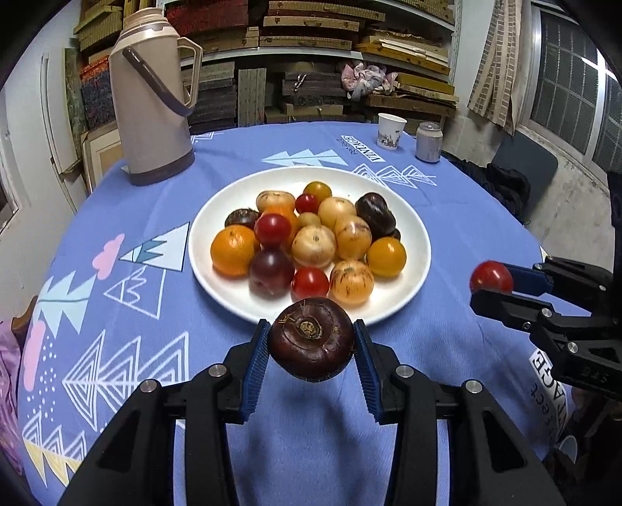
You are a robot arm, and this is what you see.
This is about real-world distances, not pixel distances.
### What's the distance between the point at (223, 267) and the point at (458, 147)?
It's about 190.3 cm.

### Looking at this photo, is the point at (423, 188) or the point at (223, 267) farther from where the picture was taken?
I'd go with the point at (423, 188).

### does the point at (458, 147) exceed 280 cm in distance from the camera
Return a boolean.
False

